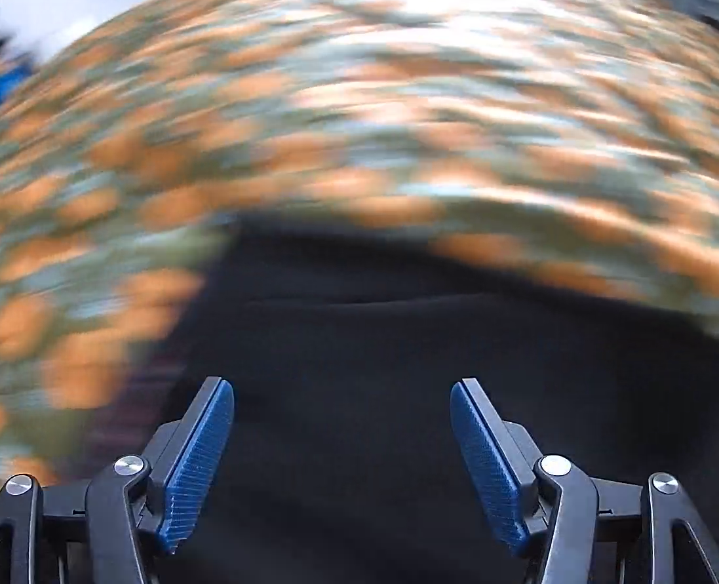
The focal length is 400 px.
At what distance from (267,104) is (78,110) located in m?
0.22

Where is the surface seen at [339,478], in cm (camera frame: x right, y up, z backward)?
(-0.8, -8.3, -16.6)

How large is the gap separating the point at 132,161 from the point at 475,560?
1.139ft

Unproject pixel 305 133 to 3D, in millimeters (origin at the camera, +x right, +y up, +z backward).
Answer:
(-40, 117, -280)

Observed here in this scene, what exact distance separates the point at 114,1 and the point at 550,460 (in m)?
2.19

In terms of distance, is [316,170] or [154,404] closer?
[154,404]

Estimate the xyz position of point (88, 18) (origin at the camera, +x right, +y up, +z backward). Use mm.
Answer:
(-1207, 1231, -1189)

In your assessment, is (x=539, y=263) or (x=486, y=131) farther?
(x=486, y=131)

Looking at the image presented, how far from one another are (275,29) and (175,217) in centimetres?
29.0

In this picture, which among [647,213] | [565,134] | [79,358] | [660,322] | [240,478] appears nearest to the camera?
[240,478]

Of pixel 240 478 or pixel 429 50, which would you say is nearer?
pixel 240 478

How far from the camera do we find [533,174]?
0.27 meters

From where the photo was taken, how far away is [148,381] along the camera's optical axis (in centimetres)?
18.2

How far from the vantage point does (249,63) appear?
341 millimetres

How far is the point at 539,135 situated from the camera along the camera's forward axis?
0.959 feet

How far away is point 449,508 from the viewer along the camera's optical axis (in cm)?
15.9

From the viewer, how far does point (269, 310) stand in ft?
0.66

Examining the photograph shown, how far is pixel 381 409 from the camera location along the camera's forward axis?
0.18 metres

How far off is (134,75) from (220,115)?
0.535 feet

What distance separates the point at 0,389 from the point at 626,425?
1.204 ft

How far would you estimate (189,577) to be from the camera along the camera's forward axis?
130mm

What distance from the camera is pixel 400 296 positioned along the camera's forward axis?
21.0cm

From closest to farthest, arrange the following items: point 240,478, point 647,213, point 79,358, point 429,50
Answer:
point 240,478, point 79,358, point 647,213, point 429,50
